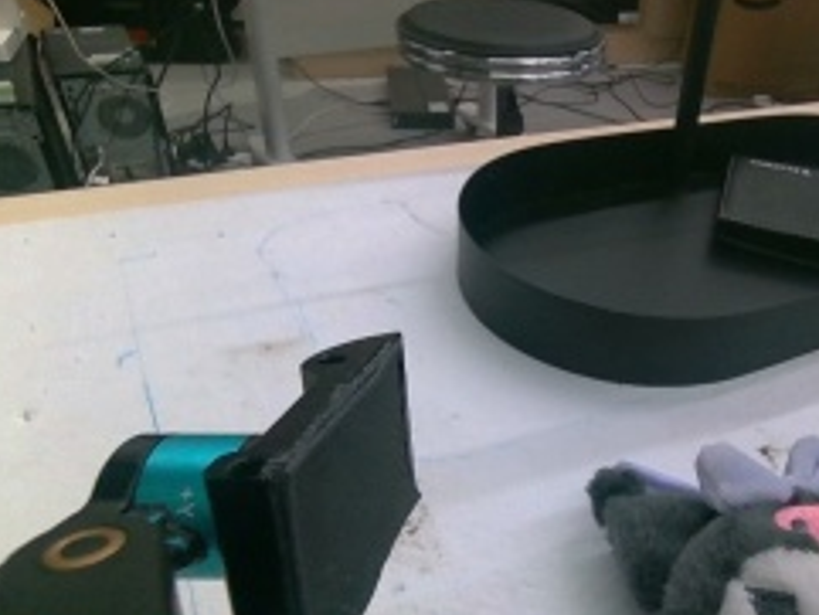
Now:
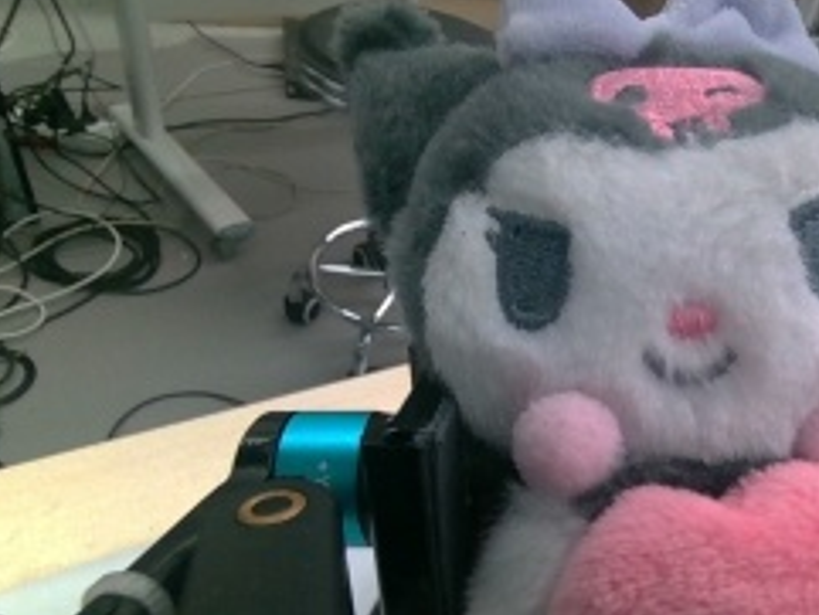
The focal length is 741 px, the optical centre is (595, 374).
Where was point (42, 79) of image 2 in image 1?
[192, 122]
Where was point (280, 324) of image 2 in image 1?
hidden
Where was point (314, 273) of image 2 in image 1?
hidden
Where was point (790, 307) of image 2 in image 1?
moved
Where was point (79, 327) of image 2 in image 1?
hidden
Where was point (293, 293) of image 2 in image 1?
hidden
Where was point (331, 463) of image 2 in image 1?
moved
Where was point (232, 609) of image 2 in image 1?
on the gripper
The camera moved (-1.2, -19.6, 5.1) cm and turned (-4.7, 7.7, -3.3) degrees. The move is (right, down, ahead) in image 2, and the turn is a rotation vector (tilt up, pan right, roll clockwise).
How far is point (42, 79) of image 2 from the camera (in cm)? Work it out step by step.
Same point in image 1: (192, 122)
Lens distortion: small
With the camera's turn undone = (192, 122) rotated by (4.7, -7.7, 3.3) degrees = (54, -4)
Parallax in y = -4 - 79 = -83 px
Pixels from centre = -4 - 374 = -378 px
Depth = (focal length · move down - pixels from centre · move ahead) / parallax = (741 · (-19.6) - (-378) · 5.1) / (-83) = (-14523.6 - (-1927.8)) / (-83) = -12595.8 / (-83) = 151.8 cm
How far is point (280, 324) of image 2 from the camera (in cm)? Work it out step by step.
Same point in image 1: hidden, so can't triangulate
Depth by eye ≈ 127.7 cm
